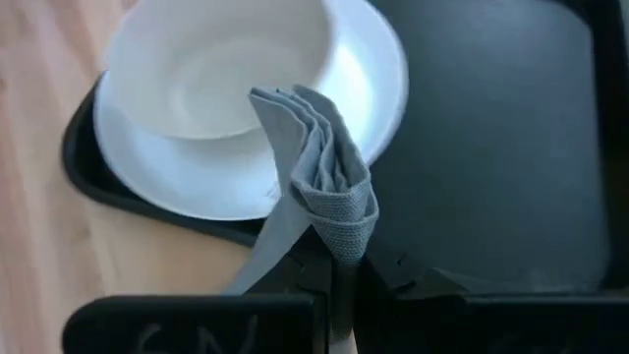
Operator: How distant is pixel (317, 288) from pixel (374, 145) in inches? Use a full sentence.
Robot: The direct distance between pixel (374, 145) and pixel (317, 288) works out to 7.8 inches.
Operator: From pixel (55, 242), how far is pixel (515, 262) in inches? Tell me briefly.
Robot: The distance separating pixel (55, 242) and pixel (515, 262) is roughly 13.7 inches.
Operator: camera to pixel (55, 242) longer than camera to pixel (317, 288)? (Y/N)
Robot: Y.
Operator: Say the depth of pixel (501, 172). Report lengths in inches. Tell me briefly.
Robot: The depth of pixel (501, 172) is 9.9 inches.
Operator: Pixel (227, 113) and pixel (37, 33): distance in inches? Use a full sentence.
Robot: The segment joining pixel (227, 113) and pixel (37, 33) has a length of 10.1 inches.
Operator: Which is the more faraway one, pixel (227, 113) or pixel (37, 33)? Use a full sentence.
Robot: In terms of distance to the camera, between pixel (227, 113) and pixel (37, 33) the larger belongs to pixel (37, 33).
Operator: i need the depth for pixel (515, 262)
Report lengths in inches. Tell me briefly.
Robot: The image puts pixel (515, 262) at a depth of 8.8 inches.
